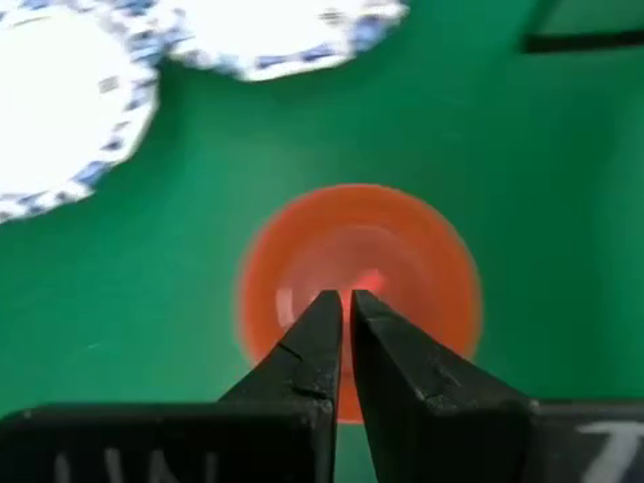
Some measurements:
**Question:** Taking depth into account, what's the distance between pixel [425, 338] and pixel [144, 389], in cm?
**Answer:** 24.6 centimetres

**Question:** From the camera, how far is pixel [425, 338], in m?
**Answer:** 0.080 metres

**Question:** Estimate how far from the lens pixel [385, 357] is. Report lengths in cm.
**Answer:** 7.6 centimetres

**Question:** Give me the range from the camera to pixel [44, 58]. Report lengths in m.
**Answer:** 0.321 metres

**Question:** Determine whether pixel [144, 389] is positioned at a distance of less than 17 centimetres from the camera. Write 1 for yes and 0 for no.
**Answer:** 0

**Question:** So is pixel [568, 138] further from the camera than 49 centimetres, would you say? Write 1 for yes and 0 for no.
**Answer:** 0

